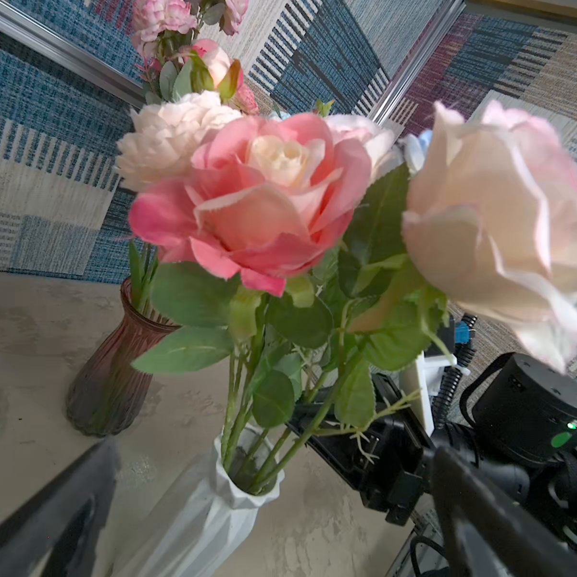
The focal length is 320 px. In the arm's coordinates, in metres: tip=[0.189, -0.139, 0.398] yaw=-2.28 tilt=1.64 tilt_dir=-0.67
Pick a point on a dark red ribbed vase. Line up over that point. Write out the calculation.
Dark red ribbed vase: at (109, 385)
Going straight down, the gripper lands: below the picture
Offset right in the picture ≈ -0.075 m
Offset up in the picture ≈ 0.284 m
Picture right, in the arm's axes = (cos(yaw), sin(yaw)) = (cos(-2.28), sin(-2.28)) = (-0.651, -0.759)
Picture up, in the arm's axes = (-sin(yaw), cos(yaw)) = (0.759, -0.651)
Move = offset right * picture right + offset up * picture up = -0.075 * (-0.651, -0.759) + 0.284 * (0.759, -0.651) = (0.264, -0.128) m
New position = tip + move = (0.189, -0.139) + (0.264, -0.128) = (0.453, -0.267) m
Distance to move = sqrt(0.264^2 + (-0.128)^2) = 0.293 m
Lined up already (within 0.02 m)? 0.293 >= 0.02, so no
